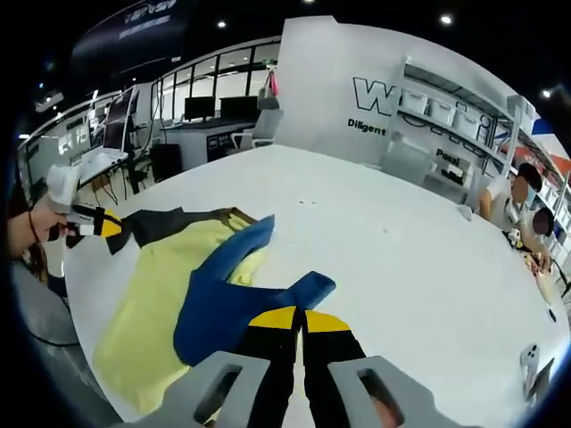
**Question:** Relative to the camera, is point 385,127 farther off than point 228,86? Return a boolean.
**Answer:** False

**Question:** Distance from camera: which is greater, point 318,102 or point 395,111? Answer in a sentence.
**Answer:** Of point 318,102 and point 395,111, the camera is farther from point 318,102.

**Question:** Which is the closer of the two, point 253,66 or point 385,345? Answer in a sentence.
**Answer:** Comparing how far point 253,66 and point 385,345 are from the camera, the nearer is point 385,345.

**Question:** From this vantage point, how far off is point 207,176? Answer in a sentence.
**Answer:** The depth of point 207,176 is 0.59 m.

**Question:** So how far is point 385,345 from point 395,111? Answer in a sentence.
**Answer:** The distance separating point 385,345 and point 395,111 is roughly 1.98 m.

